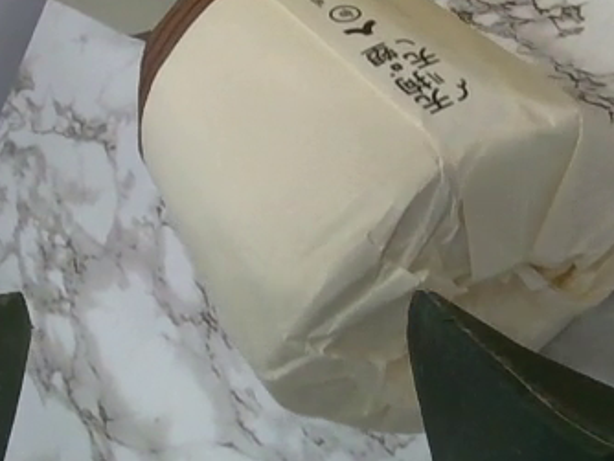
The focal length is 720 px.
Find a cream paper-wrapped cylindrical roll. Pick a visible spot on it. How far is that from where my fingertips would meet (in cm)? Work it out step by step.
Where the fingertips would meet: pixel (214, 314), depth ≈ 14.9 cm
Cream paper-wrapped cylindrical roll: pixel (352, 151), depth ≈ 15.8 cm
Ahead = object depth − fingertip depth = 15.8 − 14.9 = 0.9 cm
Right of the fingertips ≈ 3.0 cm
Down from the fingertips ≈ -3.4 cm
Distance = √(ahead² + right² + down²) = √(0.9² + 3.0² + (-3.4)²) = 4.6 cm
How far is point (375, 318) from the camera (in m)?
0.157
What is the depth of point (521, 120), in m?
0.151
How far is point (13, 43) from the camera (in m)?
0.590
